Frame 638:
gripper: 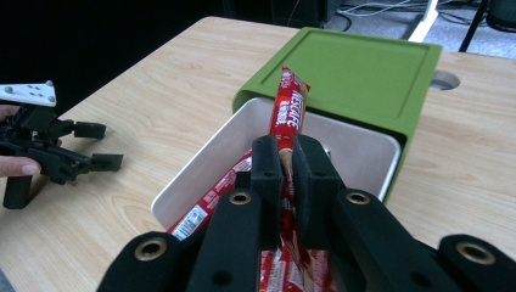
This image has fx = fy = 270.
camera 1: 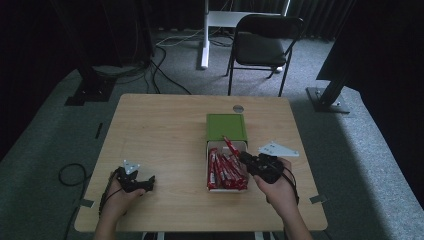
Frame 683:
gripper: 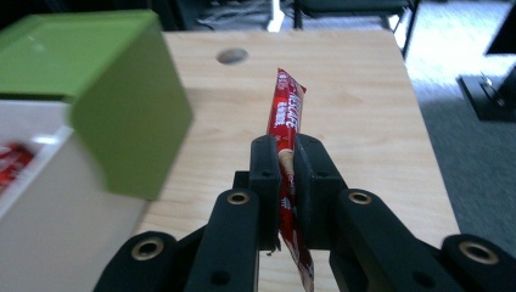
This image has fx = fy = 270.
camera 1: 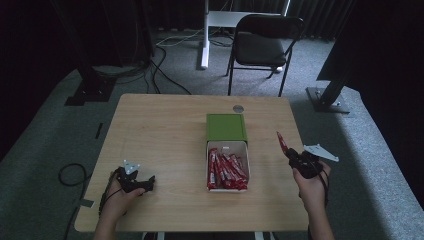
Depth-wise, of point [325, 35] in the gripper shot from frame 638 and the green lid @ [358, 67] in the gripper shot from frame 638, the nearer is the green lid @ [358, 67] in the gripper shot from frame 638.
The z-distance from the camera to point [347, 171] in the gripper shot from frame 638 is 0.235 m.
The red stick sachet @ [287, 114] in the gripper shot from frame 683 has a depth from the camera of 0.131 m.
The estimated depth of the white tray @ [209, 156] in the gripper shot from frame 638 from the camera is 0.220 m.
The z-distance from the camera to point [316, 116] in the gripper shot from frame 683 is 0.309 m.
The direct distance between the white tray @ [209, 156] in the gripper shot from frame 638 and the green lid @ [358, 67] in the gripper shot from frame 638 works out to 0.152 m.
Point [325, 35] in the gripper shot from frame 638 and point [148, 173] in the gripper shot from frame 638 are 0.281 m apart.
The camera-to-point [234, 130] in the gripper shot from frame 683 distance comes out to 0.309 m.
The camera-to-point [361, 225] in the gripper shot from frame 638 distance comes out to 0.060 m.
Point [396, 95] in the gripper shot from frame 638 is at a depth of 0.202 m.
